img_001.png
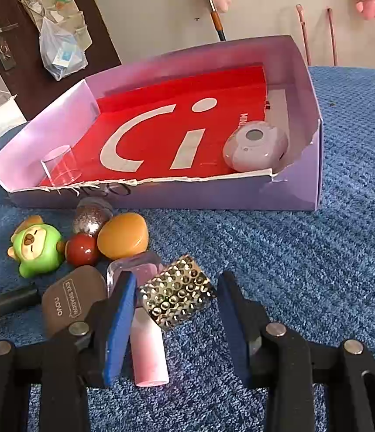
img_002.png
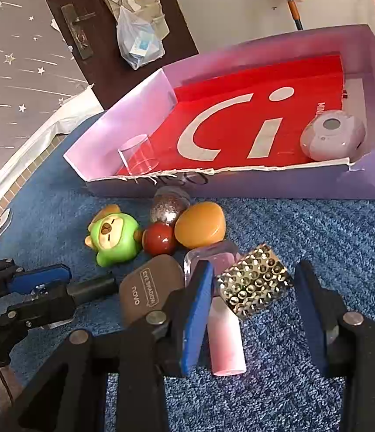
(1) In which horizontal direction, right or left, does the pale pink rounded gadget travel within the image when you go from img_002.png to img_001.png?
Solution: left
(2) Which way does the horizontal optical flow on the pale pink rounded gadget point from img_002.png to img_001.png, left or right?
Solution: left
